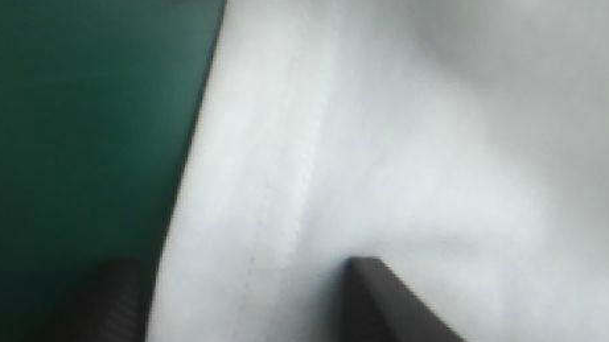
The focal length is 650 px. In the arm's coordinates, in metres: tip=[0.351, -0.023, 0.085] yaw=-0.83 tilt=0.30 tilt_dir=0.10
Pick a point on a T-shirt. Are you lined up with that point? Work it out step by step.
T-shirt: pixel (259, 246)
Going straight down, the gripper lands at: (248, 303)
Offset right in the image ≈ 0.002 m
Offset up in the image ≈ 0.012 m
Image right, in the arm's axes = (cos(yaw), sin(yaw)) = (cos(-0.83), sin(-0.83)) = (0.675, -0.738)
Image up, in the arm's axes = (-sin(yaw), cos(yaw)) = (0.738, 0.675)
Move = offset right × image right + offset up × image up = 0.002 × (0.675, -0.738) + 0.012 × (0.738, 0.675) = (0.010, 0.007) m
Goal = tip + move = (0.351, -0.023) + (0.010, 0.007) = (0.361, -0.016) m
Length of the move = √(0.010² + 0.007²) = 0.012 m
Lined up (within 0.02 m)? 0.012 < 0.02, so yes
